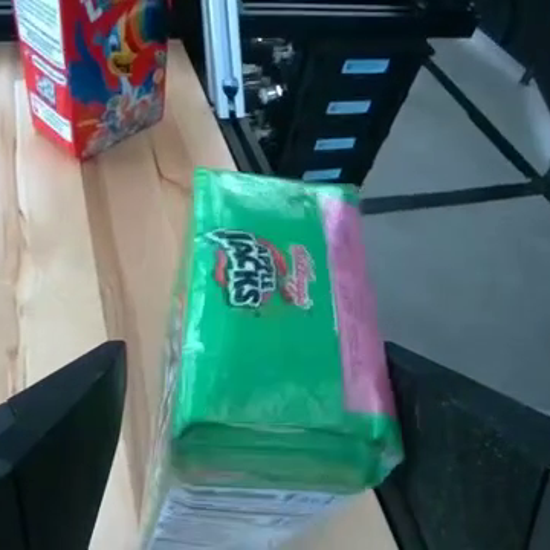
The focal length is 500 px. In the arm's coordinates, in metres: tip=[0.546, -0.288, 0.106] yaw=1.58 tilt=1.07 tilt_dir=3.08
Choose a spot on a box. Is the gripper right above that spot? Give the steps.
Box: at (274, 344)
Going straight down, the gripper lands at: (255, 365)
Offset right in the picture ≈ 0.000 m
Offset up in the picture ≈ -0.006 m, after correcting for the viewing angle (in raw pixels, the point is above the landing spot)
Picture right, in the arm's axes = (cos(yaw), sin(yaw)) = (cos(1.58), sin(1.58)) = (-0.009, 1.000)
Picture up, in the arm's axes = (-sin(yaw), cos(yaw)) = (-1.000, -0.009)
Move = offset right × picture right + offset up × picture up = 0.000 × (-0.009, 1.000) + (-0.006) × (-1.000, -0.009) = (0.006, 0.000) m
New position = tip + move = (0.546, -0.288) + (0.006, 0.000) = (0.552, -0.288) m
Length of the move = √(0.006² + 0.000²) = 0.006 m
Lined up (within 0.02 m)? 0.006 < 0.02, so yes
